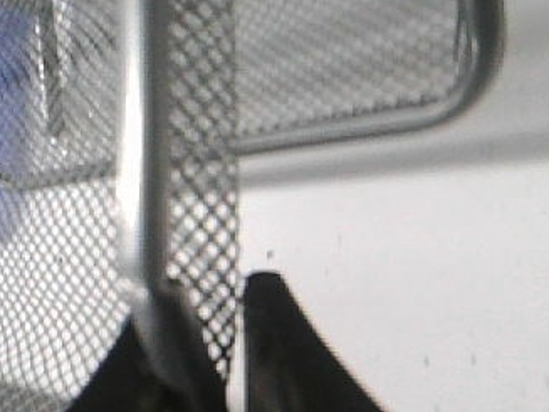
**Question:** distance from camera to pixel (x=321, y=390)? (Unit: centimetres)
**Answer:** 8.5 cm

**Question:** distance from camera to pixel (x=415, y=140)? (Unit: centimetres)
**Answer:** 20.9 cm

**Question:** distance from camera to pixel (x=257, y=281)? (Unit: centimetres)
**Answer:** 11.0 cm

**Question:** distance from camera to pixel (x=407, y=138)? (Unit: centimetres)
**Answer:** 21.1 cm

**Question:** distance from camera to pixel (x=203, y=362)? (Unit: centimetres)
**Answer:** 8.6 cm

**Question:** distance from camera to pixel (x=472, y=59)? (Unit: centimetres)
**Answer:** 13.7 cm

